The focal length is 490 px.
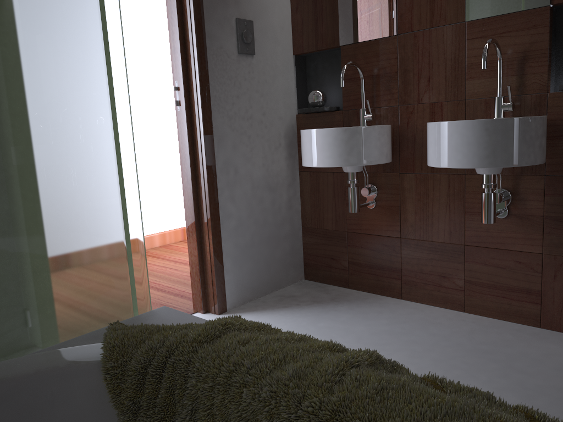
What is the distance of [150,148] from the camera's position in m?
3.84

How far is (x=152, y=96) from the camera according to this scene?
383 cm

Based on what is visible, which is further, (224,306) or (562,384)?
(224,306)

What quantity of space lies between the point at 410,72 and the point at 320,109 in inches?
19.2

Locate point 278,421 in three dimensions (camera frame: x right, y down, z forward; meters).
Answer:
(0.00, 0.29, 0.67)

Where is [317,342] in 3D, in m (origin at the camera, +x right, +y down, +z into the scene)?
(0.06, 0.22, 0.83)

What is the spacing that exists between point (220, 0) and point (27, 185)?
1.60 metres

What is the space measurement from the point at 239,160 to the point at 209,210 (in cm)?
30

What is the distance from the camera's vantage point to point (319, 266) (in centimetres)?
277

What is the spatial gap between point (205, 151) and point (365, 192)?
805 millimetres

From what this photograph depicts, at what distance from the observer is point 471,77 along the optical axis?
205cm

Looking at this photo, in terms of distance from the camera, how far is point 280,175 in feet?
8.67

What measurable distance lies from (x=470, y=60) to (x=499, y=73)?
0.53 ft

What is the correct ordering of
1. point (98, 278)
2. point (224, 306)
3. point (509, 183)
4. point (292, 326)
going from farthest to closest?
point (224, 306) > point (292, 326) > point (509, 183) > point (98, 278)

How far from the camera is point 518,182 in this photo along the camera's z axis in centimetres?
199

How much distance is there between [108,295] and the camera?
1.12 m

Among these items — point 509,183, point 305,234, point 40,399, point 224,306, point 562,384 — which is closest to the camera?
point 40,399

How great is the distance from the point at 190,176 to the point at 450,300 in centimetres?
135

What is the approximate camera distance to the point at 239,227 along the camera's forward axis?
2.44 meters

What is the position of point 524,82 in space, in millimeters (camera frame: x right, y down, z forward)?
(955, -506, 1913)

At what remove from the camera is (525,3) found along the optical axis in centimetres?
186

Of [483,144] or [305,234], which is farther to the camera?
[305,234]

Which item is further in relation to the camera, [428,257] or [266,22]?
[266,22]
